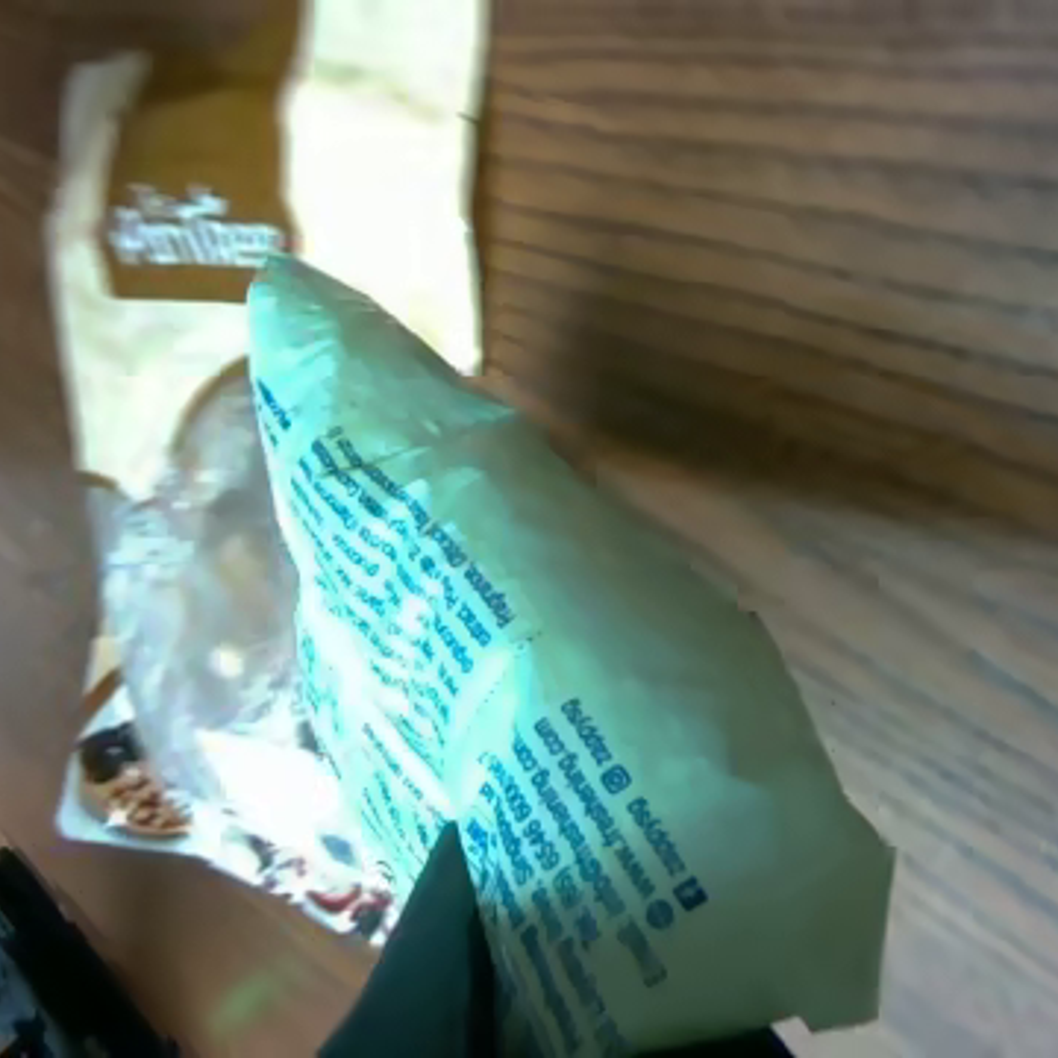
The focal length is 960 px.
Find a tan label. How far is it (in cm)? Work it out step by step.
Location: (195, 221)
Opposite edges: (196, 57), (196, 298)
Size in pixels = 298 - 57 = 241 px
Real size ~ 5.8 cm
Distance from the camera = focal length * real size / size in pixels = 960 * 5.8 / 241 = 23.1 cm
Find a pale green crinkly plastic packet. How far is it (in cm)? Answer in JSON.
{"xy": [553, 695], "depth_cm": 7.7}
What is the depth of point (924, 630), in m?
0.152
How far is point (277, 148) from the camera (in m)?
0.196
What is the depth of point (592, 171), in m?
0.168
